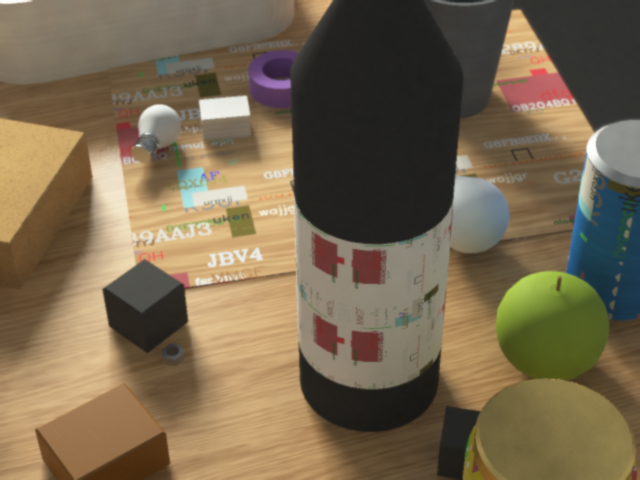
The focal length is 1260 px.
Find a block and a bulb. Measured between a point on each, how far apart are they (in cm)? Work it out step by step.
Block: at (225, 118), depth ≈ 96.3 cm
Bulb: at (155, 132), depth ≈ 94.3 cm
Difference across the image ≈ 5.3 cm
Depth difference = 96.3 - 94.3 = 2.0 cm
Straight-line distance = sqrt(difference across the image^2 + depth difference^2) = sqrt(5.3^2 + 2.0^2) = 5.7 cm
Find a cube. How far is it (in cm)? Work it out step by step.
Pixel: (145, 305)
Opposite edges: (122, 274), (169, 335)
Apparent size = sqrt((169 - 122)^2 + (335 - 274)^2) = 77 px
Actual size ≈ 5.0 cm
Depth = focal length * actual size / apparent size = 1260 * 5.0 / 77 = 81.8 cm
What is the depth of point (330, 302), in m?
0.698
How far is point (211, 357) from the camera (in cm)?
80.9
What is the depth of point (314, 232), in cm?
67.2
